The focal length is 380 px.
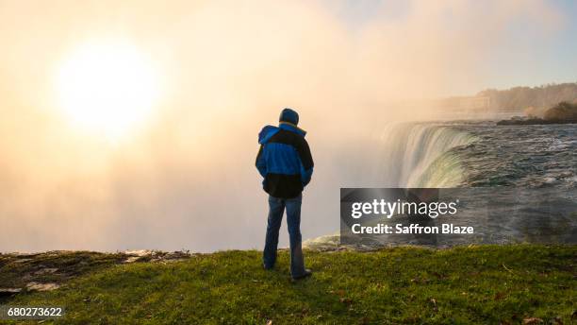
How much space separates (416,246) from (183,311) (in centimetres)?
757

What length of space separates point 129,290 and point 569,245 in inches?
455

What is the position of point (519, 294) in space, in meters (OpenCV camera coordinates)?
(4.42, 2.51, 7.17)

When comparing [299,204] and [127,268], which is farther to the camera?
[127,268]

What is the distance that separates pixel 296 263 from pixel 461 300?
3330 millimetres

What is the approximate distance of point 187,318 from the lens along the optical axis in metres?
6.93

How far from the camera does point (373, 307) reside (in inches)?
274

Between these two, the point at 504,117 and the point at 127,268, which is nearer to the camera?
the point at 127,268

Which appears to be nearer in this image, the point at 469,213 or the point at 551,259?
the point at 551,259

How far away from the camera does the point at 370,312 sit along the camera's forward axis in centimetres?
681

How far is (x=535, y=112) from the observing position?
68.9 meters

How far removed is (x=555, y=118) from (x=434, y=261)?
42894mm

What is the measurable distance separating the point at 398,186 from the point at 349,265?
36.8 metres

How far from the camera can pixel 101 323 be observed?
704 cm

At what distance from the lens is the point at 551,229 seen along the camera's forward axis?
13.7 metres

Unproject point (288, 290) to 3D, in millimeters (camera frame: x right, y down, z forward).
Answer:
(-10, 2648, 7789)

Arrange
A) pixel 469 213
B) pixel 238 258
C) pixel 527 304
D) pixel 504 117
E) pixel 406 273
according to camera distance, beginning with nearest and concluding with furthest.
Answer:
pixel 527 304 < pixel 406 273 < pixel 238 258 < pixel 469 213 < pixel 504 117

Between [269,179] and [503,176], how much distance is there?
706 inches

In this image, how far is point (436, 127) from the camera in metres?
38.0

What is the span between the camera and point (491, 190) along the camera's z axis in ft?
62.6

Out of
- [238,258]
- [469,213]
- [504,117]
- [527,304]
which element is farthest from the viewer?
[504,117]

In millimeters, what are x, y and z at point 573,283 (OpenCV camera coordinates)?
(5892, 2503, 7762)

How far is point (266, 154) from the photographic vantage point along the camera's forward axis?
805cm
